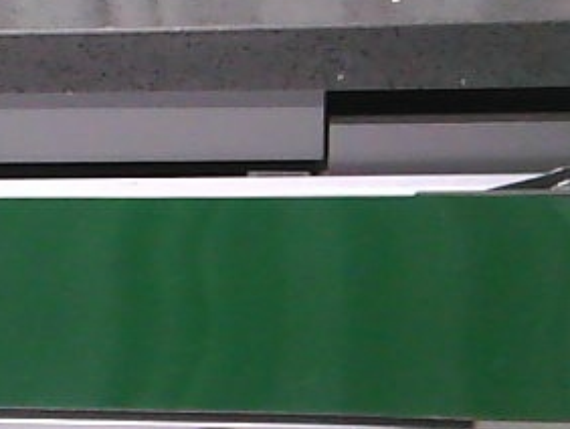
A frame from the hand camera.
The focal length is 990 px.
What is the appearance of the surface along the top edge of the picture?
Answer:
Grey and speckled, like a stone countertop.
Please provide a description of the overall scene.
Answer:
A plain green conveyor belt with a pale border along its upper side runs across the picture from left to right. Beyond it are grey panels with dark gaps, beneath a speckled grey slab. No loose items are visible on the belt.
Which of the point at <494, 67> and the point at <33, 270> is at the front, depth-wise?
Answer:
point at <33, 270>
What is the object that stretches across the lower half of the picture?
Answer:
A green conveyor belt.
